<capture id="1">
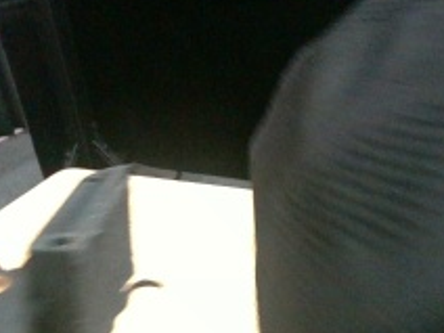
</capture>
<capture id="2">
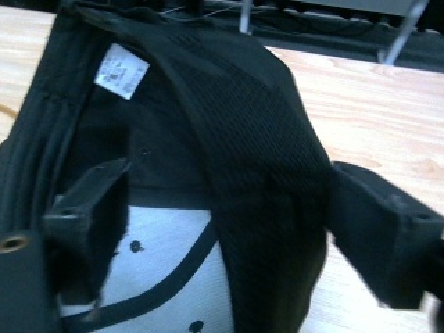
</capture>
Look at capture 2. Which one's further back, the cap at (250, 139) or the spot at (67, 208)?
the cap at (250, 139)
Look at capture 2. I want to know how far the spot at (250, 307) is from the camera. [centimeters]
8.9 centimeters
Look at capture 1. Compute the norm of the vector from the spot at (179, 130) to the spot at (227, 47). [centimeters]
25.8 centimeters
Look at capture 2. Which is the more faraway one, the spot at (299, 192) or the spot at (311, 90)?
the spot at (311, 90)
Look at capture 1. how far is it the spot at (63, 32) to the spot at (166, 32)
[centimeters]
26.6 centimeters
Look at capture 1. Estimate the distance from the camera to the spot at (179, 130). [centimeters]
113.9 centimeters
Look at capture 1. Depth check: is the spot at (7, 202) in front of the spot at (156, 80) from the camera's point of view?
no
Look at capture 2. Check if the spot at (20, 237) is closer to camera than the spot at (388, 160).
yes
